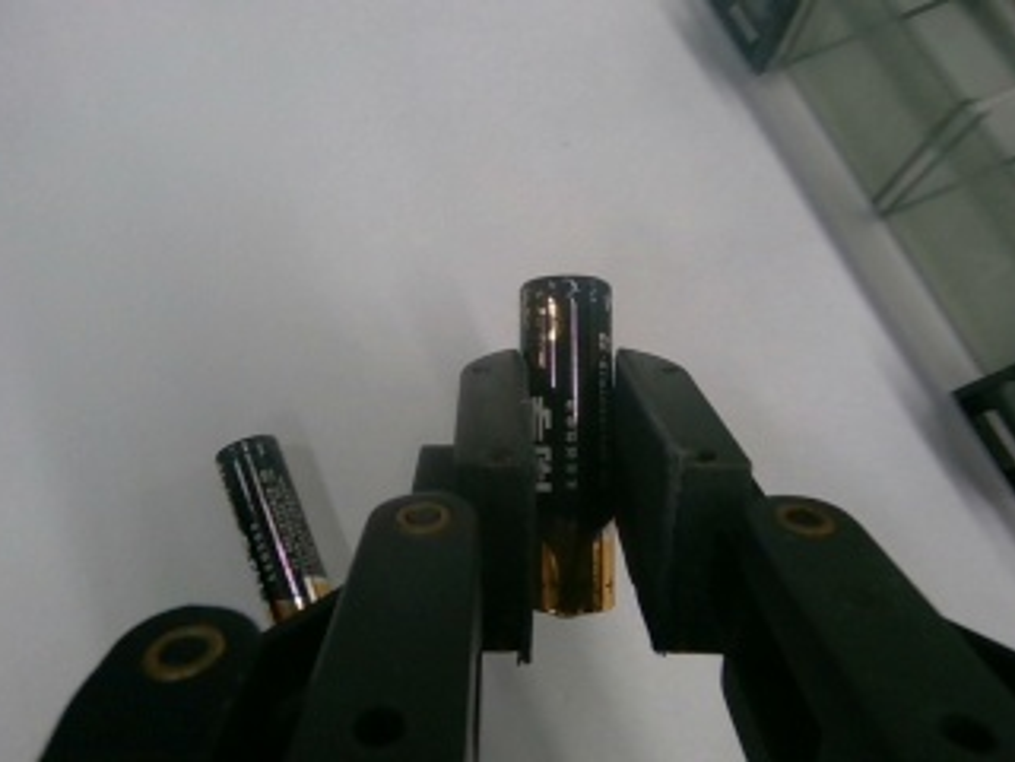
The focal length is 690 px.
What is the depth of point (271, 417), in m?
0.165
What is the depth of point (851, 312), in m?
0.163
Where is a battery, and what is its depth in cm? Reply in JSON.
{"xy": [264, 500], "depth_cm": 14.6}
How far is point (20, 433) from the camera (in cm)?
16.7
